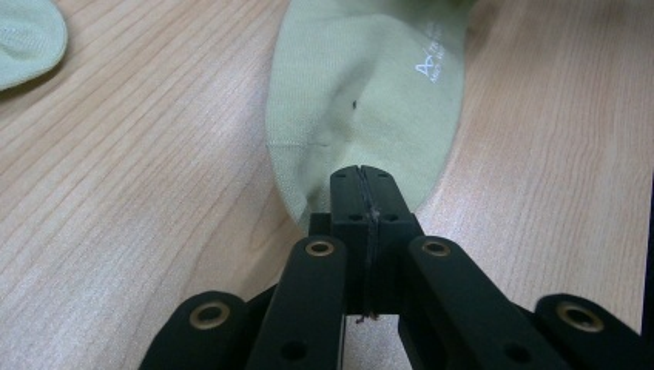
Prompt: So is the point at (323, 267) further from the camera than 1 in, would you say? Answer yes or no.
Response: yes

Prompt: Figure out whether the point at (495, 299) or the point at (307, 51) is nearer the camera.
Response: the point at (495, 299)

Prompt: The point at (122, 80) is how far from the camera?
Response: 4.8 in

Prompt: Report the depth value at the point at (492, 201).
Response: 4.8 in

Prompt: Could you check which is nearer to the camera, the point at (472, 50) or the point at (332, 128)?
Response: the point at (332, 128)

